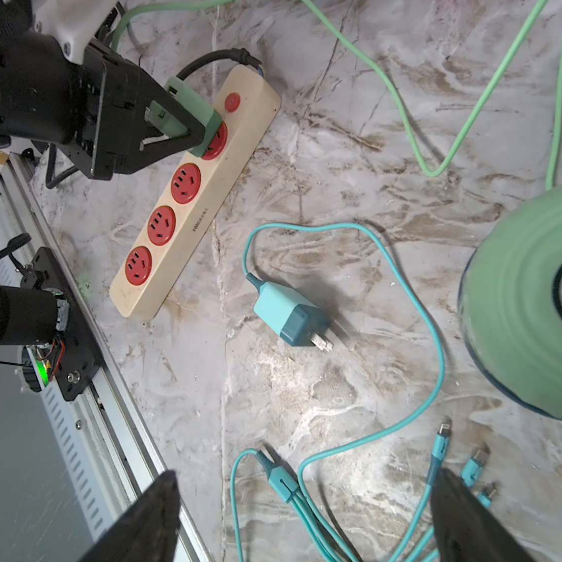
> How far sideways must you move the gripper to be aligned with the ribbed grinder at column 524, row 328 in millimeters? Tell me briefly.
About 72 millimetres to the right.
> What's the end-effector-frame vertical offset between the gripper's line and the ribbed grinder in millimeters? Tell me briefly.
Move 26 millimetres up.
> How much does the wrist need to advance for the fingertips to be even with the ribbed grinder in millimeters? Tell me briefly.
That'd be 36 millimetres.
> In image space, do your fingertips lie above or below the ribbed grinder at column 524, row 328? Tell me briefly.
The fingertips appear below the ribbed grinder at column 524, row 328 in the picture.
